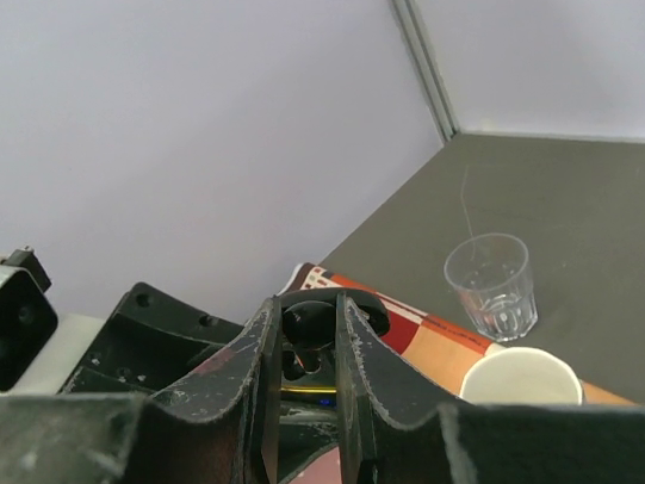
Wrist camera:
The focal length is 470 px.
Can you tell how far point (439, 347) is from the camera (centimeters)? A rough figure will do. 51 cm
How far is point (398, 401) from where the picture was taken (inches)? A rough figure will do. 3 in
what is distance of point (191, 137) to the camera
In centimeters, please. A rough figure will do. 65 cm
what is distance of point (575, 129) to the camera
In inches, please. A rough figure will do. 29 in
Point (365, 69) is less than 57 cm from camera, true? no
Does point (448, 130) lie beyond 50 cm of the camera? yes
